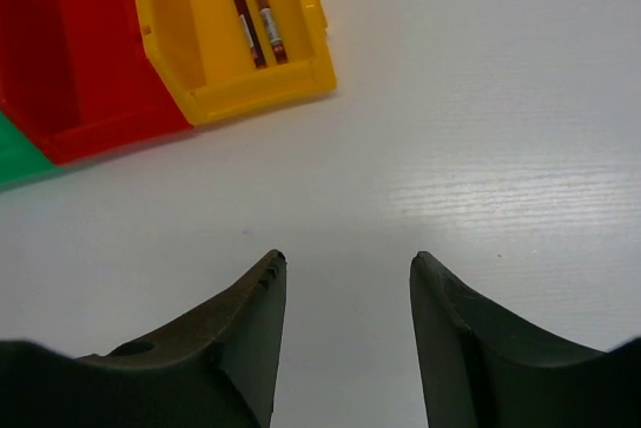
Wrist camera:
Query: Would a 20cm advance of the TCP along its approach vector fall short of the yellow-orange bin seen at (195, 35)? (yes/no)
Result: yes
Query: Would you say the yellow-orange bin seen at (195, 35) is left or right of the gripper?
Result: Going by the photo, left.
